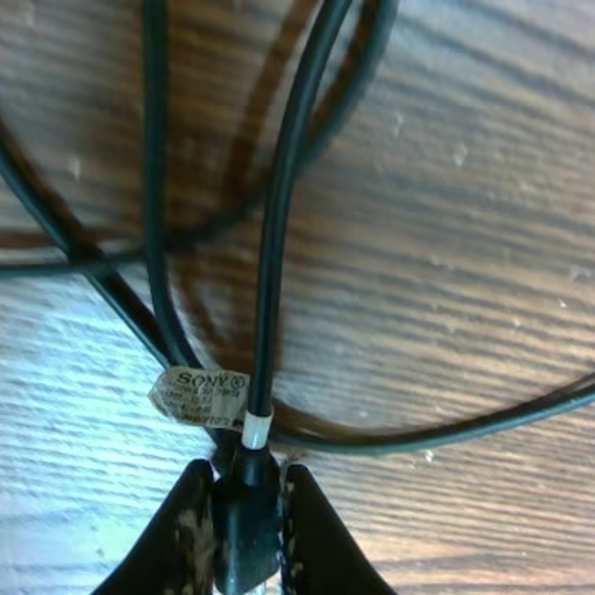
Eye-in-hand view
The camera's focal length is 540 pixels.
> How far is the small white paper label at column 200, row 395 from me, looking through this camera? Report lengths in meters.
0.10
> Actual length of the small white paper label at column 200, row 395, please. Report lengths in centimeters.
2
